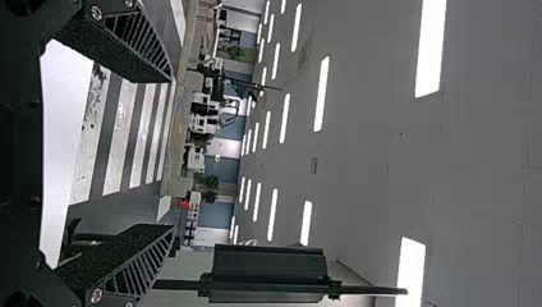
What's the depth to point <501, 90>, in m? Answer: ~1.634 m
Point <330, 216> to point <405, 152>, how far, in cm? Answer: ~158.9 cm
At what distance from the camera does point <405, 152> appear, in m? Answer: ~2.408 m
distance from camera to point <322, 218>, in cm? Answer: ~392.7 cm
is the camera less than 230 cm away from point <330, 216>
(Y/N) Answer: N
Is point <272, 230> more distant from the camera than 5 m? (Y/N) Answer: Y
